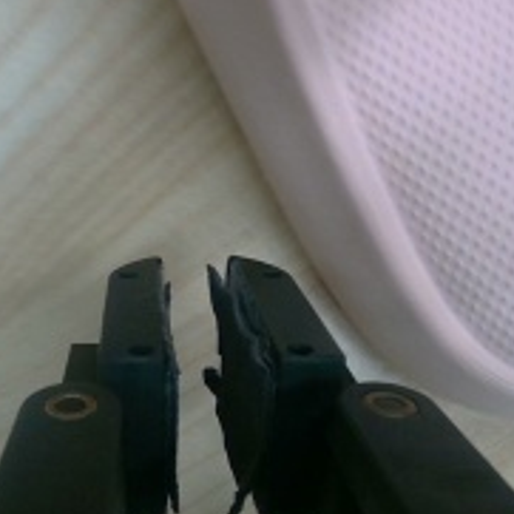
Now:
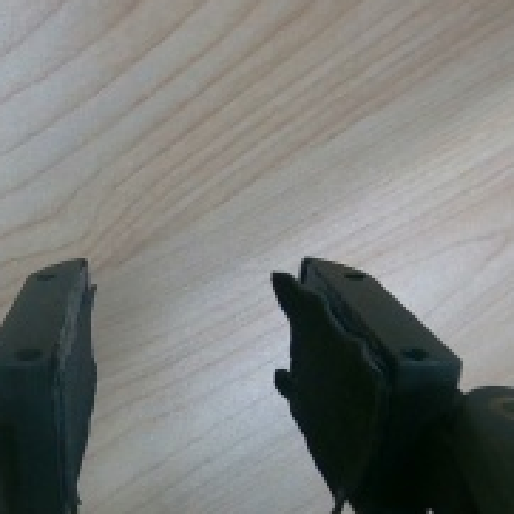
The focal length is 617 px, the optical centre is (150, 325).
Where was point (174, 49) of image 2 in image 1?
[39, 42]
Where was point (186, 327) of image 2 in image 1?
hidden
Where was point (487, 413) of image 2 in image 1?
on the gripper
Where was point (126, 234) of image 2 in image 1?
[5, 287]
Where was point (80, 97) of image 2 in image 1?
out of view
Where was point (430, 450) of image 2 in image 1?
on the gripper
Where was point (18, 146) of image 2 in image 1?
out of view
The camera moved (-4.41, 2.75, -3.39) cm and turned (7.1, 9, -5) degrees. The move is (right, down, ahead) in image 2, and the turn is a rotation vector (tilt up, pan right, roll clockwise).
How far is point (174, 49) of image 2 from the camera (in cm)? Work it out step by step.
In image 1: (39, 42)
Lens distortion: small
With the camera's turn undone = (39, 42) rotated by (-7.1, -9, 5) degrees = (-35, 109)
Shift in x = -35 − 174 = -209 px
Pixels from centre = -35 − 150 = -185 px
Depth = (focal length × move right − pixels from centre × move ahead) ÷ shift = (617 × (-4.41) − (-185) × (-3.39)) ÷ (-209) = (-2720.97 − 627.15) ÷ (-209) = -3348.12 ÷ (-209) = 16.0 cm
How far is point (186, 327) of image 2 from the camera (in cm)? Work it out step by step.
In image 1: hidden, so can't triangulate
Estimated depth ≈ 15.9 cm
